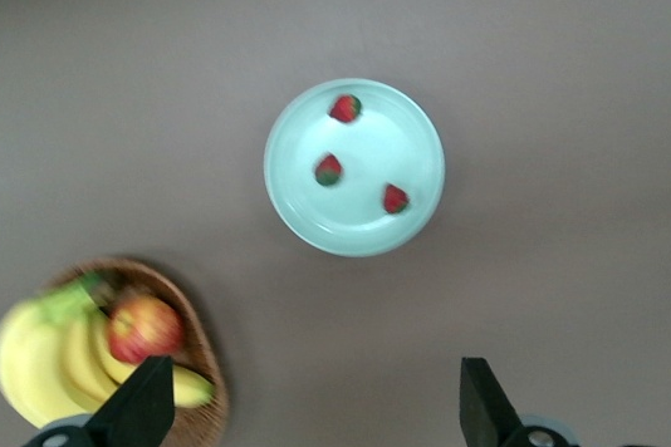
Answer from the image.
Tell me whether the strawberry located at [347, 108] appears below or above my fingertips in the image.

The strawberry located at [347, 108] appears above the fingertips in the image.

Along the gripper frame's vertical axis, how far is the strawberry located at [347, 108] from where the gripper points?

You'd move 11.2cm up.

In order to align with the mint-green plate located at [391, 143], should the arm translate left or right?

Hmm, right.

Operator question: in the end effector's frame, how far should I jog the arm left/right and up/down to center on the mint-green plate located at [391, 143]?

You'd move 5.8cm to the right and 7.3cm up.

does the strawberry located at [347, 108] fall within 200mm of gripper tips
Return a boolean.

False

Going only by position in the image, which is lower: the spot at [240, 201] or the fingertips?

In the image, the fingertips appear lower than the spot at [240, 201].

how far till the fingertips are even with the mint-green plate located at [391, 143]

40.3cm along the approach axis.

